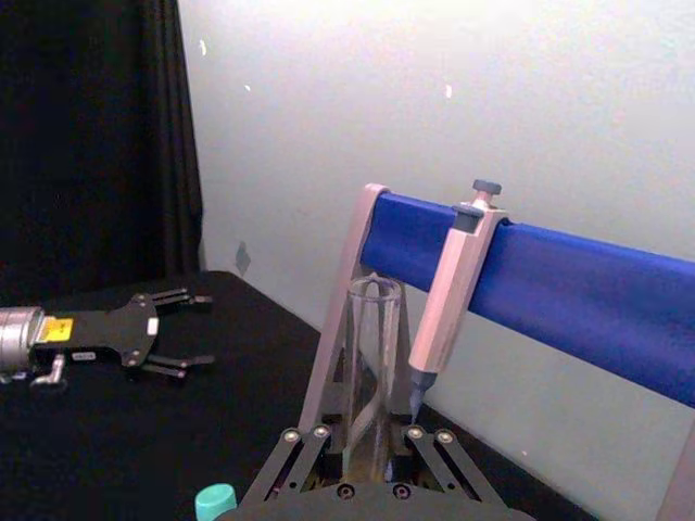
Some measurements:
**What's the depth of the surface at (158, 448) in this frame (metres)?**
0.434 m

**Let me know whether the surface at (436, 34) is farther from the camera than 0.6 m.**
No

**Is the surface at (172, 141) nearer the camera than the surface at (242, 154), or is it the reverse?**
The surface at (242, 154)

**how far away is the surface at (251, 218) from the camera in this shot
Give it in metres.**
0.817 m

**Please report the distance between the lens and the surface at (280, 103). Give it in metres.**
0.674 m

